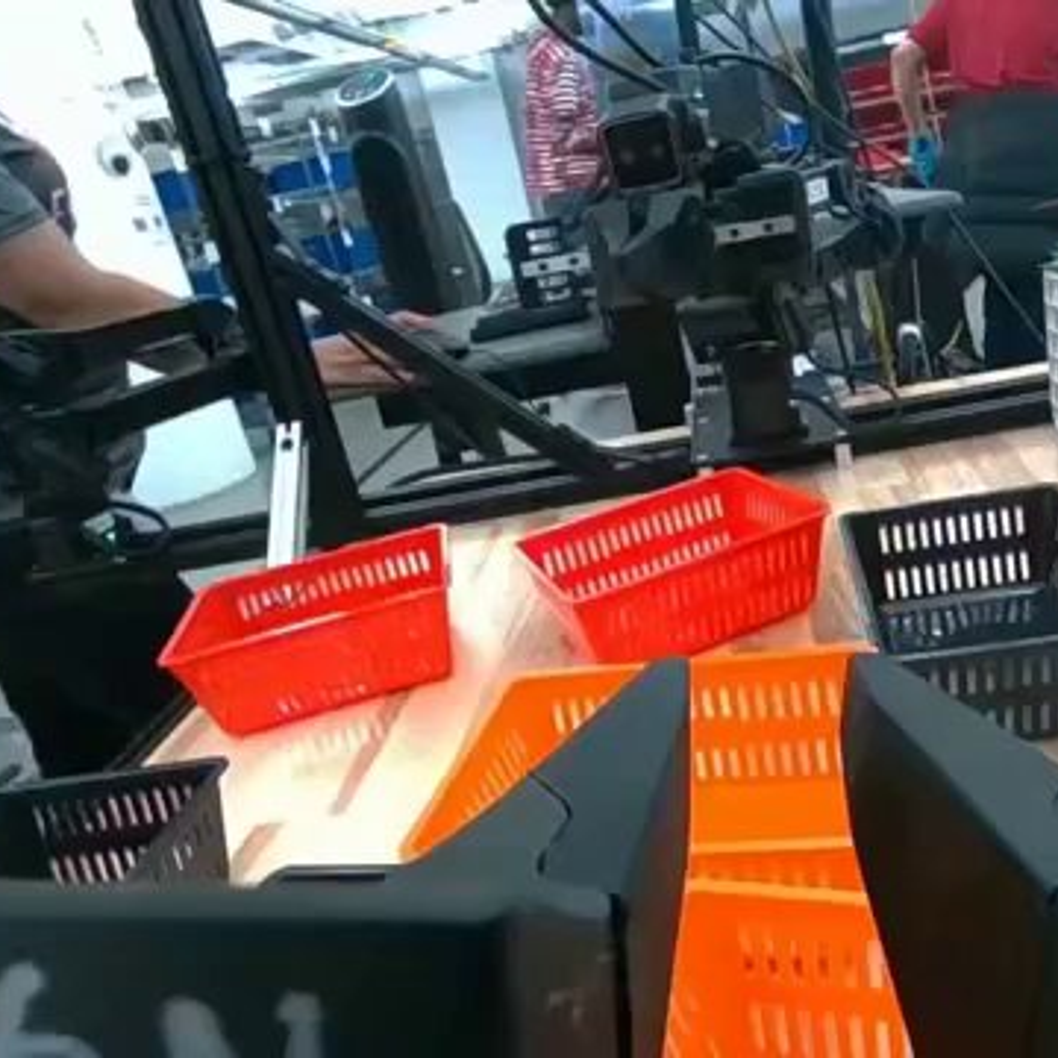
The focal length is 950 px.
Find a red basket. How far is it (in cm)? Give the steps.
Position in the image: (310, 636)
Edges: (175, 673), (444, 601)
Apparent size = √((444 − 175)² + (673 − 601)²) = 278 px
True size ≈ 14.6 cm
Distance = focal length × true size ÷ apparent size = 950 × 14.6 ÷ 278 = 49.9 cm
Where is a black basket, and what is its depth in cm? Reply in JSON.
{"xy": [1009, 603], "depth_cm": 46.2}
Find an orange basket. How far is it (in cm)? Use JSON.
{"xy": [780, 971], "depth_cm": 25.9}
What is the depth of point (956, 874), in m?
0.07
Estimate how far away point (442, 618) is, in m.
0.52
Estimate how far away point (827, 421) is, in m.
0.71
